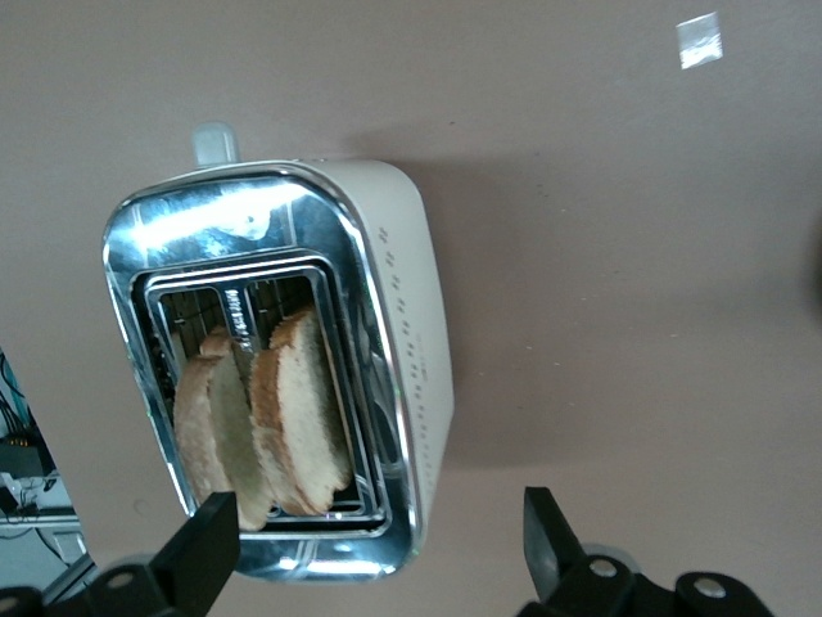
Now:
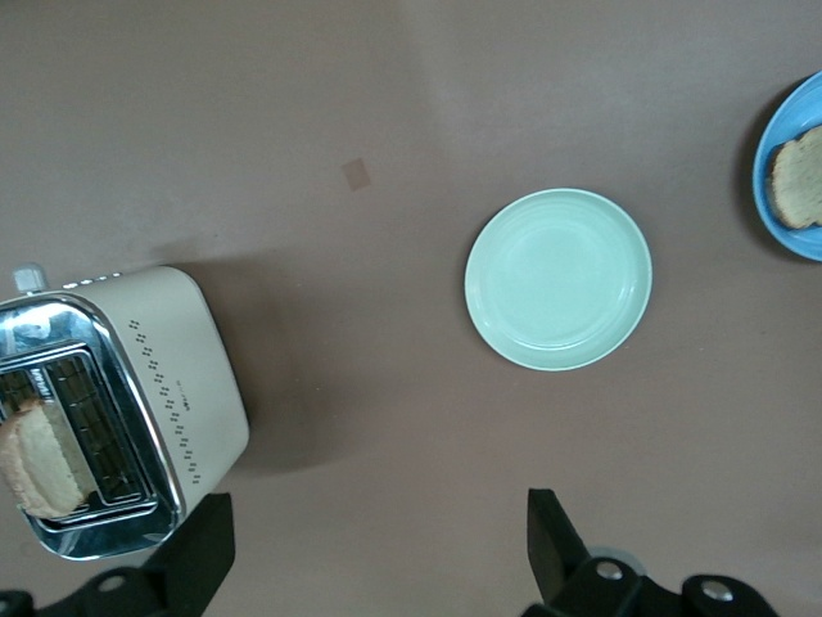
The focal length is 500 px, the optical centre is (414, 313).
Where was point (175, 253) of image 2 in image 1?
[385, 146]
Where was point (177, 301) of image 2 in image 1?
[408, 212]
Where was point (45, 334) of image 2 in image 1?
[259, 233]
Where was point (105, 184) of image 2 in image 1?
[301, 33]
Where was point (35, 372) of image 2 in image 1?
[231, 294]
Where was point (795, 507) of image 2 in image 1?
out of view
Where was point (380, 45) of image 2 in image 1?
out of view
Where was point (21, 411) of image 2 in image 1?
[203, 354]
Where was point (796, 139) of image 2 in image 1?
out of view
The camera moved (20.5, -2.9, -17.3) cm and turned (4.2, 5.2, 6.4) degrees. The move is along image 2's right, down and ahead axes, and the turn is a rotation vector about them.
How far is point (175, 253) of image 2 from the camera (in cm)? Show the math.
Same point in image 1: (385, 146)
Lens distortion: small
With the camera's turn undone = (385, 146) rotated by (-4.2, -5.2, -6.4) degrees = (324, 191)
Shift in x = 324 - 175 = 149 px
Pixels from centre = 324 - 414 = -90 px
Depth = (focal length * move right - pixels from centre * move ahead) / shift = (500 * 20.5 - (-90) * (-17.3)) / 149 = (10250 - 1557) / 149 = 8693 / 149 = 58.3 cm
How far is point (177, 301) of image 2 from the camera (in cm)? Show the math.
Same point in image 1: (408, 212)
Lens distortion: small
With the camera's turn undone = (408, 212) rotated by (-4.2, -5.2, -6.4) degrees = (354, 253)
Shift in x = 354 - 177 = 177 px
Pixels from centre = 354 - 414 = -60 px
Depth = (focal length * move right - pixels from centre * move ahead) / shift = (500 * 20.5 - (-60) * (-17.3)) / 177 = (10250 - 1038) / 177 = 9212 / 177 = 52.0 cm
